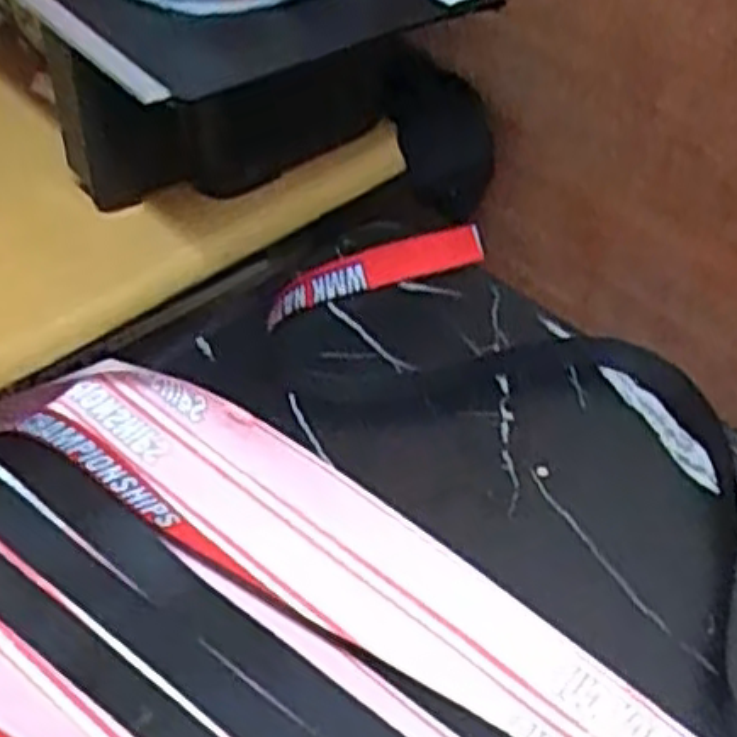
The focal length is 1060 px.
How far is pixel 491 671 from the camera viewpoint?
1.608ft

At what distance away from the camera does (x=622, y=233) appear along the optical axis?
2.472 feet

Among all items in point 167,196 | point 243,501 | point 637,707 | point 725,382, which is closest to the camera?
point 637,707

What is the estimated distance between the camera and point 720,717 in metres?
0.479

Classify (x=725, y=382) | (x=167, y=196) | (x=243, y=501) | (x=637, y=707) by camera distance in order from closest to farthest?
(x=637, y=707) < (x=243, y=501) < (x=167, y=196) < (x=725, y=382)

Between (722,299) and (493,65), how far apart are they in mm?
228

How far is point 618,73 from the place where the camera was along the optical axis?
2.371 feet

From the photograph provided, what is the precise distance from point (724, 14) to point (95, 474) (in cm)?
45.2

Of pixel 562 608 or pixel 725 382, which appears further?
pixel 725 382

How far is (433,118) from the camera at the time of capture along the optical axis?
76.0 cm

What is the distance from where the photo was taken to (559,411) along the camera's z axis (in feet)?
2.034

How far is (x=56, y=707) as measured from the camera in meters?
0.471

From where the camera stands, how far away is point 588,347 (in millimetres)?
624

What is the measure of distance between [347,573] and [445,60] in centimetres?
37.5

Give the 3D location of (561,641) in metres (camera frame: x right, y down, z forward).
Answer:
(0.091, 0.129, 0.494)

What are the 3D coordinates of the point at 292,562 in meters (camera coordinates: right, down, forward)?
(-0.038, 0.099, 0.537)

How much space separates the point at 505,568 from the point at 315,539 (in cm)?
9.8

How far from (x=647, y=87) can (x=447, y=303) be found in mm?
203

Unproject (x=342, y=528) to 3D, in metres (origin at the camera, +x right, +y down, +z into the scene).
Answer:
(-0.013, 0.083, 0.542)

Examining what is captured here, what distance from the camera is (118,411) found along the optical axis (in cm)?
58.9

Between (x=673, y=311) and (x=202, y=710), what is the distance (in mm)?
435

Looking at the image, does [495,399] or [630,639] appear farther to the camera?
[495,399]

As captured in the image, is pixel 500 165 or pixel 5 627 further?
pixel 500 165
